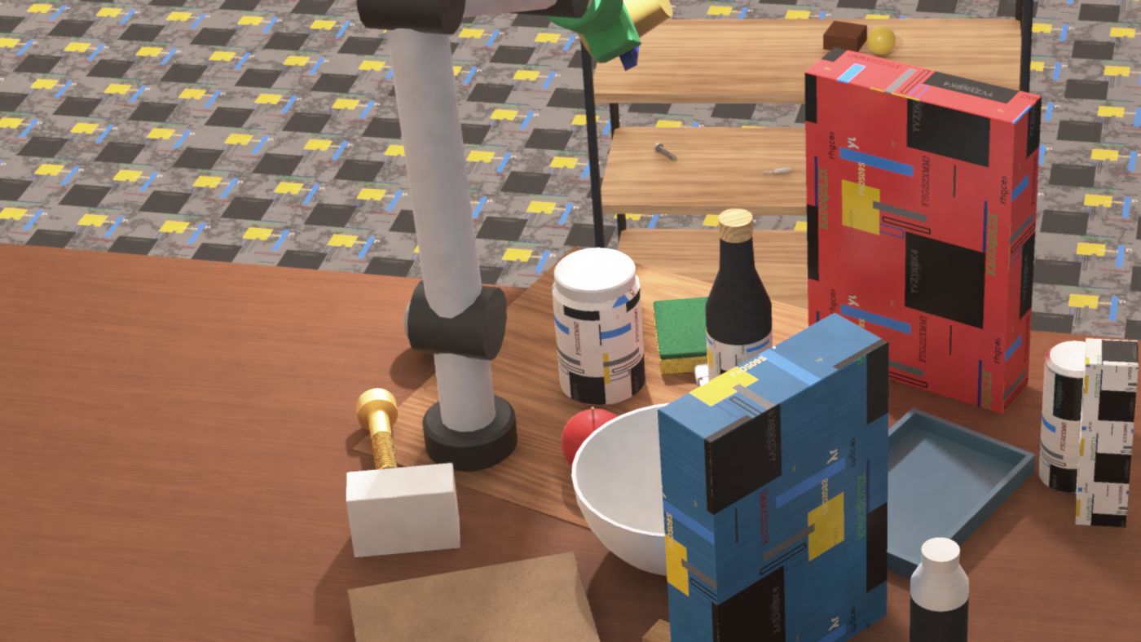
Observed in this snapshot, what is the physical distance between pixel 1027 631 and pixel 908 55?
169.4 cm

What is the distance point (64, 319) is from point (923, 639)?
39.63 inches

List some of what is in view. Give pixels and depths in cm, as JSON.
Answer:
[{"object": "bolt", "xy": [379, 424], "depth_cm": 222.4}]

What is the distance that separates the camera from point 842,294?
2.258 meters

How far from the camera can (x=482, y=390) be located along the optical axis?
2177 millimetres

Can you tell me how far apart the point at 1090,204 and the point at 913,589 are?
2480mm

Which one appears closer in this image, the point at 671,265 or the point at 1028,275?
the point at 1028,275

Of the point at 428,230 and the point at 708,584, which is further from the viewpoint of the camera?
the point at 428,230

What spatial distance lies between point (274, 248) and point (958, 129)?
7.894 feet

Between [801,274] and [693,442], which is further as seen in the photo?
[801,274]

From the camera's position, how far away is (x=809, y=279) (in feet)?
7.453

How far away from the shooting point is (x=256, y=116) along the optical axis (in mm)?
4748

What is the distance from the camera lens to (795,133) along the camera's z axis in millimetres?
3747

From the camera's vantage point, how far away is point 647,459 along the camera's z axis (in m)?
2.134

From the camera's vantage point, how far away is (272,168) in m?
4.571

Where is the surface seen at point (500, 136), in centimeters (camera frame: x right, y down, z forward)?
(-13.5, -35.7, 461.4)

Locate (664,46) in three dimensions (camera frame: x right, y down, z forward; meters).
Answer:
(0.142, -0.416, 3.610)

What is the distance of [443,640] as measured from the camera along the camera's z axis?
1968 mm
